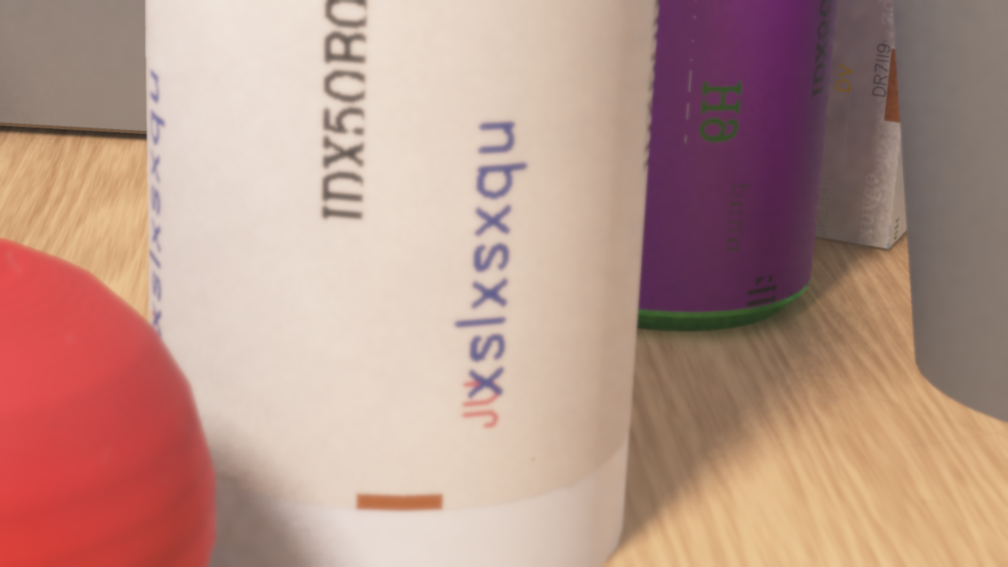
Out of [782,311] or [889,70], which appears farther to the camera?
[889,70]

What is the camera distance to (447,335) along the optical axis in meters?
0.25

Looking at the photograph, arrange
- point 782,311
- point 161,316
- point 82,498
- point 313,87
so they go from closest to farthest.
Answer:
1. point 82,498
2. point 313,87
3. point 161,316
4. point 782,311

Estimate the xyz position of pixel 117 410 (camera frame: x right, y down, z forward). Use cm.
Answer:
(-3.7, 1.2, 20.4)

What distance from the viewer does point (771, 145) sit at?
0.35 meters

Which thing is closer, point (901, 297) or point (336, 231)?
point (336, 231)

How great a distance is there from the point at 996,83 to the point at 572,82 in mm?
90

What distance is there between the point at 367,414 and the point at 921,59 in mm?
118

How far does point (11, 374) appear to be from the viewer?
0.20 meters

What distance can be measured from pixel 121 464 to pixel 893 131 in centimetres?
23.2

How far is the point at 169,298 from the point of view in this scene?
0.26 meters

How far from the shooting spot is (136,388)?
20.8cm

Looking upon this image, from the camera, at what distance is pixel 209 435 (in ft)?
0.85

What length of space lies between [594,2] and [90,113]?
9.30 inches

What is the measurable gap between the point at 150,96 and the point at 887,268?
183 millimetres

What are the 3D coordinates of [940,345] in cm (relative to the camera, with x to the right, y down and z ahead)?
(7.0, 1.0, 33.7)

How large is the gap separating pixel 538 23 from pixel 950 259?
4.43 inches

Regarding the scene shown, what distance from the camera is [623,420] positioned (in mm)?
275

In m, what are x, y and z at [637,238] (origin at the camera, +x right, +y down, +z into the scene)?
(0.017, -0.006, 0.268)

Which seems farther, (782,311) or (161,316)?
(782,311)

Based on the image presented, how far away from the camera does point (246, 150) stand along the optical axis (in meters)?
0.24

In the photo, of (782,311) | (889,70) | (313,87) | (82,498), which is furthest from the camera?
(889,70)

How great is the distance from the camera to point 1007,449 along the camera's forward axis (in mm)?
319
